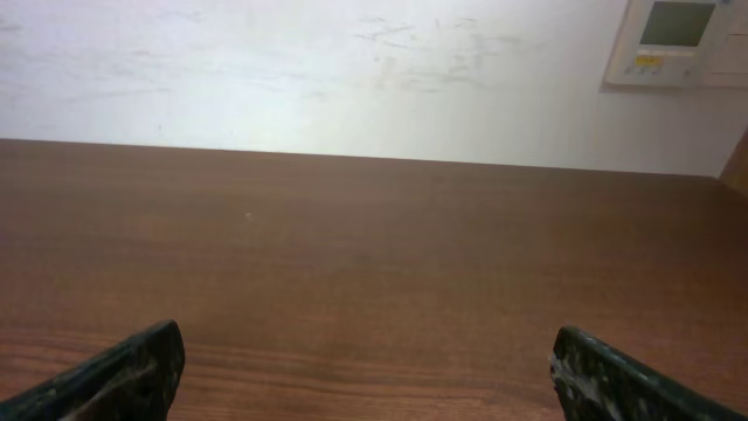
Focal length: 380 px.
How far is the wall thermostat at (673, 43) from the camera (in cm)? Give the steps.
Physical size ≈ 14.1 cm
Edges: (616, 43), (721, 43)
Size in the image = 721 - 616 = 105 px
Depth = focal length × physical size / size in the image = 380 × 14.1 / 105 = 51.0 cm
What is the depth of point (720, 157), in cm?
61.0
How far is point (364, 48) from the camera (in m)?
0.54
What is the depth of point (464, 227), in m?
0.46
